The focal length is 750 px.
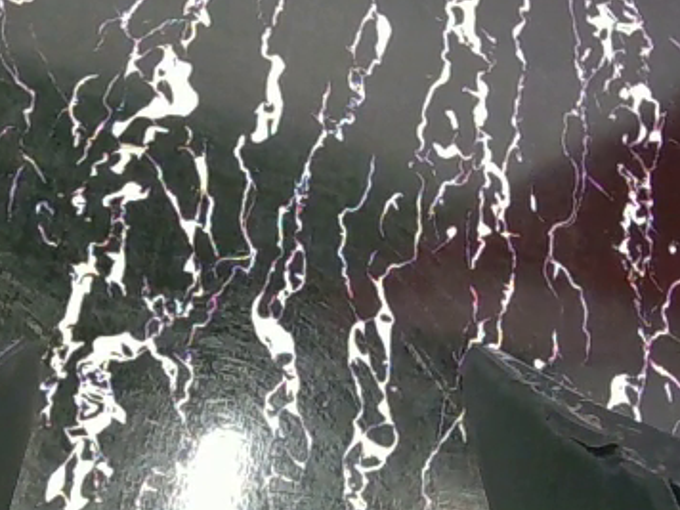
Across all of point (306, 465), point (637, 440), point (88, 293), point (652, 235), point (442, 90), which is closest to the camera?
point (637, 440)

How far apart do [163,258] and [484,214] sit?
0.617 feet

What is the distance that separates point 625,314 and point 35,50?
36.7 cm

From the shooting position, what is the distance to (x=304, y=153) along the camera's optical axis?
407 mm

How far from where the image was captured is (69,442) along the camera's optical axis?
0.335 m

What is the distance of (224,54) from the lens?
0.401 meters

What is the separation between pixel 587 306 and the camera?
45.7 cm

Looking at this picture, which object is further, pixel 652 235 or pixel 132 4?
pixel 652 235

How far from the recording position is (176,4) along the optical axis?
396 millimetres

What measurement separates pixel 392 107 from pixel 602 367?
0.641 ft

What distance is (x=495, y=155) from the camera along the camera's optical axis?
0.453m

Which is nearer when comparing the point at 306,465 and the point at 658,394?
the point at 306,465

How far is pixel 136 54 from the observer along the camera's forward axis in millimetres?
383

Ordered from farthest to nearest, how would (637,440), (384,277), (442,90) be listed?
(442,90)
(384,277)
(637,440)

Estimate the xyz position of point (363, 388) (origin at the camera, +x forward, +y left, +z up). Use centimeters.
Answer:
(39.5, -1.2, -7.0)

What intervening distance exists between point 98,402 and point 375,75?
237mm

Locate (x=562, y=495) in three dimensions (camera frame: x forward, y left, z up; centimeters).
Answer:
(10.7, -3.1, -3.4)

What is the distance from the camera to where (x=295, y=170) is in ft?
1.324

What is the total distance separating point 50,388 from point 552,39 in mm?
366

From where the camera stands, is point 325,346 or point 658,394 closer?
point 325,346

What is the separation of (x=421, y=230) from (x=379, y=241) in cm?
2.7

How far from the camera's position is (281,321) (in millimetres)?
385

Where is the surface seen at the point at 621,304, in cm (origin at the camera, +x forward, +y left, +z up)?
(46.6, -16.8, -3.0)
